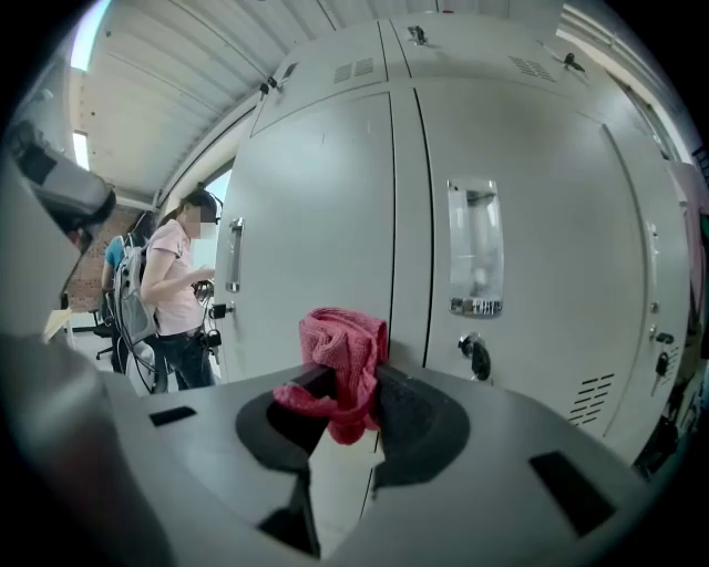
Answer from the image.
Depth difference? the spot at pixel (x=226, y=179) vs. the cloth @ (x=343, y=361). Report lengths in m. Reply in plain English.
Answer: Something like 1.268m.
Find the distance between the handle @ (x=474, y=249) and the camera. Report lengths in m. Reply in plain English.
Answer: Around 0.110m.
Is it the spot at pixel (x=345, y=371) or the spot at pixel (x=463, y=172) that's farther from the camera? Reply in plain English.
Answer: The spot at pixel (x=463, y=172) is more distant.
